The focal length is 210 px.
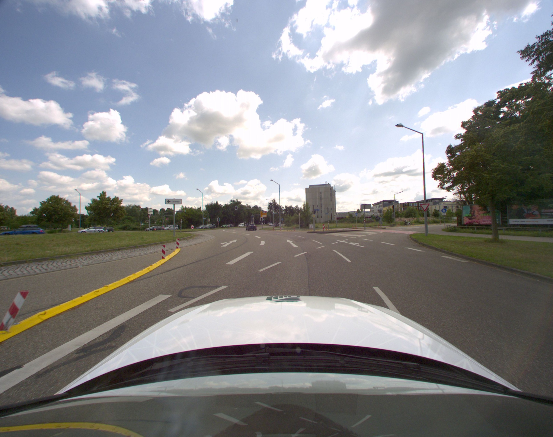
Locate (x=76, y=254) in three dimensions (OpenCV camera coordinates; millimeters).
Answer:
(-7987, 1442, 8087)

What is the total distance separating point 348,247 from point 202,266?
780 cm

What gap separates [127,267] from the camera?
21.1 ft

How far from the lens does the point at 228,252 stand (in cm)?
917

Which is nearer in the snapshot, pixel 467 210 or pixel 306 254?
pixel 306 254

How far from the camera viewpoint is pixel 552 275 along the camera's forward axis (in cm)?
515

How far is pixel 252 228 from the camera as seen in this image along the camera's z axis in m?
42.5

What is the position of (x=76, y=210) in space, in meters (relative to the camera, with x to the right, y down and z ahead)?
(-55.89, -1.81, 56.66)

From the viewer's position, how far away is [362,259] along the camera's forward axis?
7610mm

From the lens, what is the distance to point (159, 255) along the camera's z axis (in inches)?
341

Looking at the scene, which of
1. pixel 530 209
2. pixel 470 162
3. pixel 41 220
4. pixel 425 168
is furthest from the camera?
pixel 41 220

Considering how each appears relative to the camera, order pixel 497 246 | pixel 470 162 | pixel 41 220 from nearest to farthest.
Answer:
pixel 497 246
pixel 470 162
pixel 41 220

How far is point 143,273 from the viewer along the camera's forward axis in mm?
5689

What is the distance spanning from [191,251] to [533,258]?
13.4 m

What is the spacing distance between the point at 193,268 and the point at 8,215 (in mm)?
75163

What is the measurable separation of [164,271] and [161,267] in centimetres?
63

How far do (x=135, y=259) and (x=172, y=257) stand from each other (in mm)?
1191

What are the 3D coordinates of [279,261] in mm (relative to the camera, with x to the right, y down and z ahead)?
(-29, 1557, 7332)

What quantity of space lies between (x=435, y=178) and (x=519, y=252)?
893 cm

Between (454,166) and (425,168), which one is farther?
(425,168)

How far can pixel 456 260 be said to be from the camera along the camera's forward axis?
25.2 feet

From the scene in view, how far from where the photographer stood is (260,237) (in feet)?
62.2

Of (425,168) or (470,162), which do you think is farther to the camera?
(425,168)
